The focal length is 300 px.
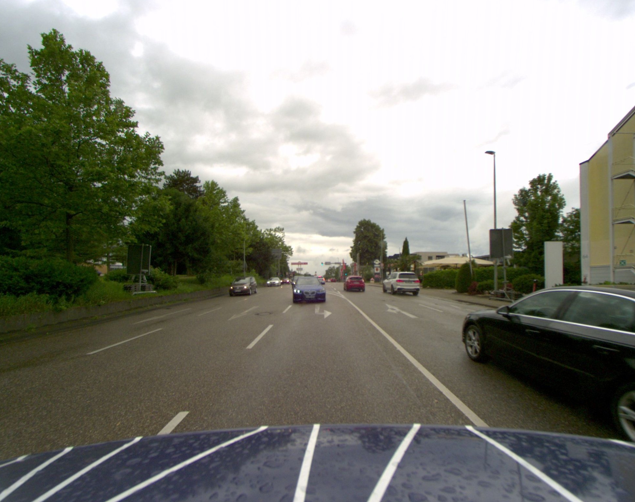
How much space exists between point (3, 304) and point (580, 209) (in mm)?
42804

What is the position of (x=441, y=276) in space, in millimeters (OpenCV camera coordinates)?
(12475, 2622, 29757)

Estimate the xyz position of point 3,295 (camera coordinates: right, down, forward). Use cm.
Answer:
(-975, 139, 910)

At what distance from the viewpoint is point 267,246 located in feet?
174

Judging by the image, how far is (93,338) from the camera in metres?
8.71

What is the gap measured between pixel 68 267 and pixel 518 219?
36.7 metres

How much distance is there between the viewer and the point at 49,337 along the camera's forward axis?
905 cm

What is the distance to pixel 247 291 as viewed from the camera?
24.2m

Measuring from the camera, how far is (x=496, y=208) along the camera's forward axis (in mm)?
17770

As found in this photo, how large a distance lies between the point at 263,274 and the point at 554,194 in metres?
44.2

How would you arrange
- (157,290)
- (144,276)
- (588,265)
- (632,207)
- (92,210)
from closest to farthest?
(92,210)
(144,276)
(157,290)
(632,207)
(588,265)

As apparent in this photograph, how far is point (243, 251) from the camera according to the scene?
4544 cm

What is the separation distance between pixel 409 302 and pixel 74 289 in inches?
635

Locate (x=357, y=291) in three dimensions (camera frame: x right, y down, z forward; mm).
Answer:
(3740, 3860, 27568)

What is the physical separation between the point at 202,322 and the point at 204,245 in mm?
13340

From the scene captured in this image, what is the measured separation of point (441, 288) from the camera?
2972 centimetres

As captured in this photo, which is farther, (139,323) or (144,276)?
(144,276)

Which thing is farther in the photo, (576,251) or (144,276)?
(576,251)

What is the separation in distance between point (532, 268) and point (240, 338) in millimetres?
32788

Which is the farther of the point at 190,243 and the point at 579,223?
the point at 579,223

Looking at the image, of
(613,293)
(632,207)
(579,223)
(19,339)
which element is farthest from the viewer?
(579,223)

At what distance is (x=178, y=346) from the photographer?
23.9 feet

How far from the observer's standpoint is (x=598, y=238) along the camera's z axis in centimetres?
2408
